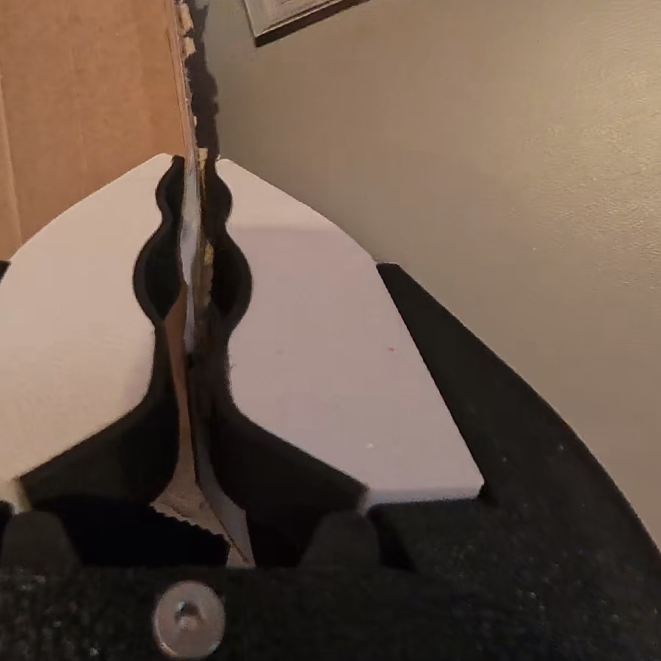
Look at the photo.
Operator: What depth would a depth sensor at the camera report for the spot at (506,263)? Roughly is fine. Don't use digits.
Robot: fifteen centimetres
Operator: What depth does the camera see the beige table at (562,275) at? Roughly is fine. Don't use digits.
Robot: fifteen centimetres
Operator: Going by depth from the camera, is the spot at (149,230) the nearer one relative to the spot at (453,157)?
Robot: yes
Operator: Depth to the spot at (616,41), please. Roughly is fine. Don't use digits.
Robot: fourteen centimetres
